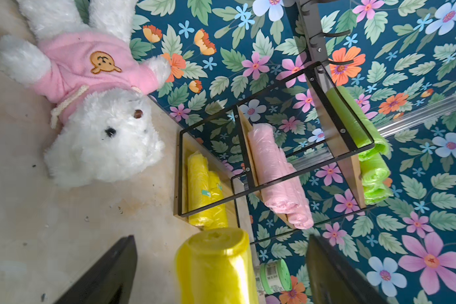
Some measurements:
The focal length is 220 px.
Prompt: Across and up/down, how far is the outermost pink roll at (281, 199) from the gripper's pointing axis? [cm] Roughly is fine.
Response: right 10 cm, down 19 cm

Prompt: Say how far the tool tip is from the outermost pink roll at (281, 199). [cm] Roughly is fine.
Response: 31 cm

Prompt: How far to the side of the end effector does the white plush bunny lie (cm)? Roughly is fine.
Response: left 19 cm

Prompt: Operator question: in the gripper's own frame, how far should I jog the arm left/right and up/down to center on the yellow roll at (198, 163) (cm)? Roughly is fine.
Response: left 6 cm, down 22 cm

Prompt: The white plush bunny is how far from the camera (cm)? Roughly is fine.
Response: 28 cm

